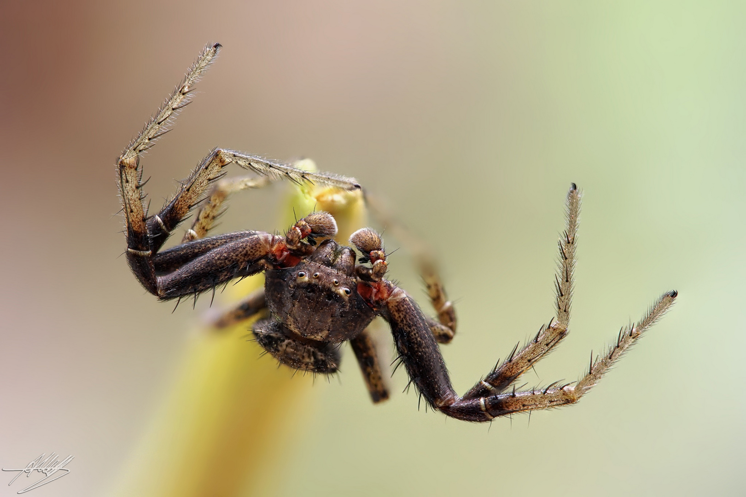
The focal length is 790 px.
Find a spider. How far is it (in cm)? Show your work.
Position in the image: (334, 282)
Edge pixels: (121, 193), (588, 390)
Size in the image = √((588 - 121)² + (390 - 193)²) = 507 px
True size ≈ 1.0 cm
Distance = focal length · true size / size in the image = 790 · 1.0 / 507 = 1.6 cm
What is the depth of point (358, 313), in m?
0.016
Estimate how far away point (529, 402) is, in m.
0.016
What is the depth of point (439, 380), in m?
0.016
